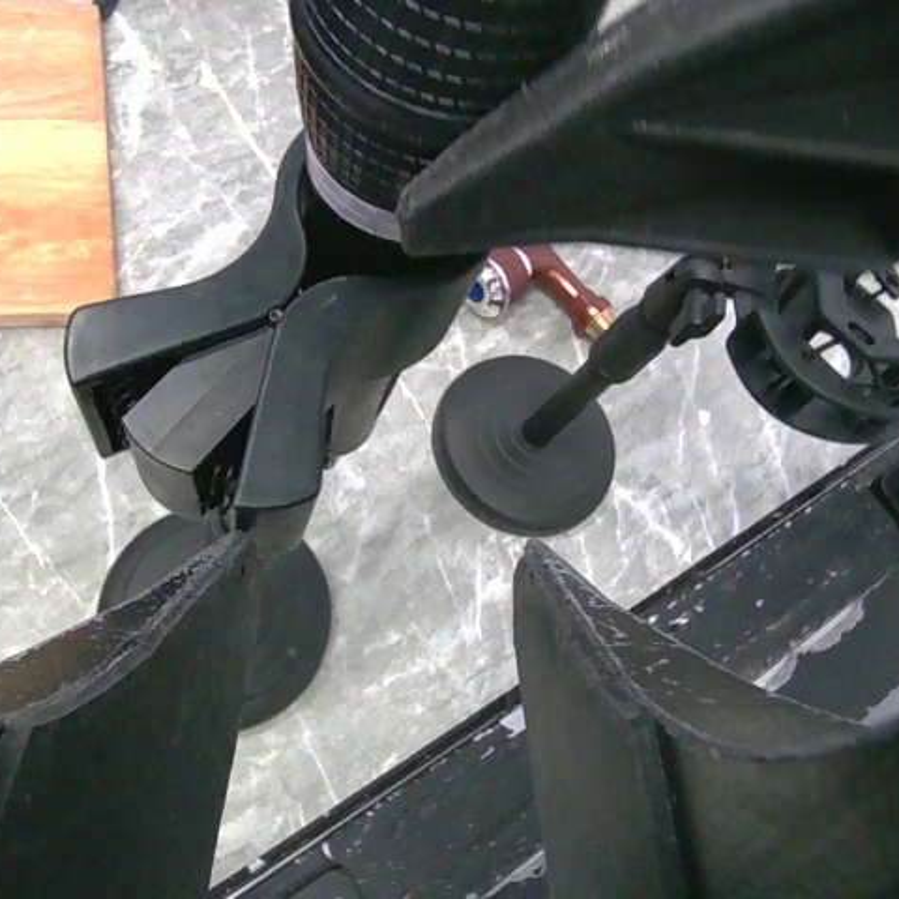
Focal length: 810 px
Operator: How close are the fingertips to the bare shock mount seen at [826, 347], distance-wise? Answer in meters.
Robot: 0.215 m.
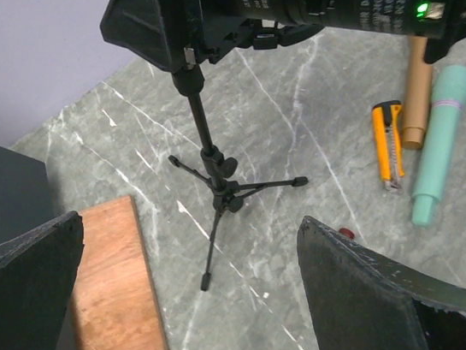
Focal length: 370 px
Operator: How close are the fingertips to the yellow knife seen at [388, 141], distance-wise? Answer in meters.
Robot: 0.436 m.
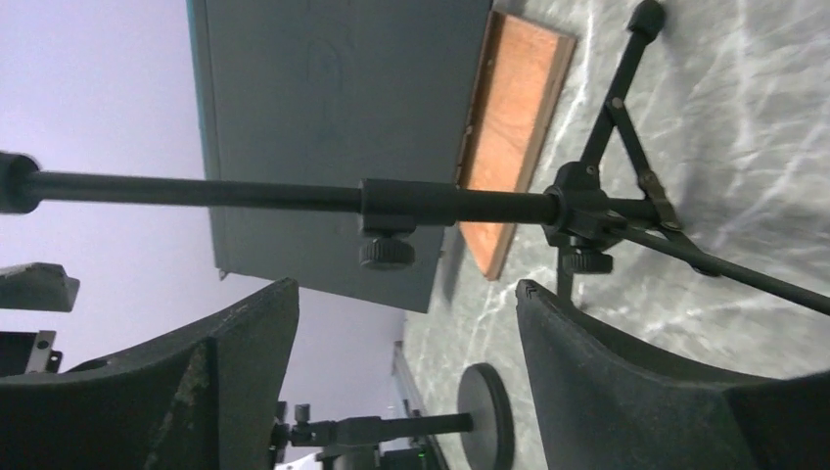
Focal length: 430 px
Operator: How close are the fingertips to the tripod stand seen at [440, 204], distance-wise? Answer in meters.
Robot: 0.042 m.
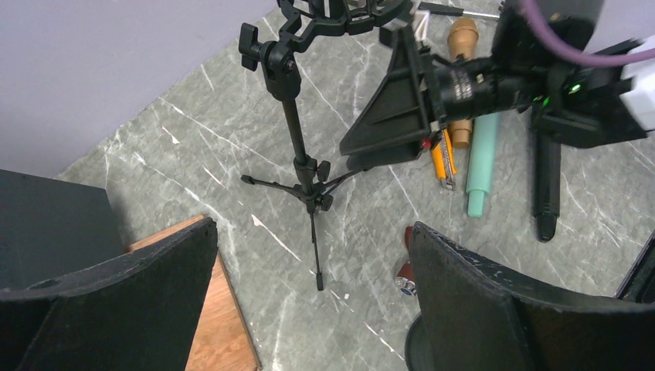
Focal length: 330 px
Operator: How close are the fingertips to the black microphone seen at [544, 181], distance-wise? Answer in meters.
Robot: 0.440 m.
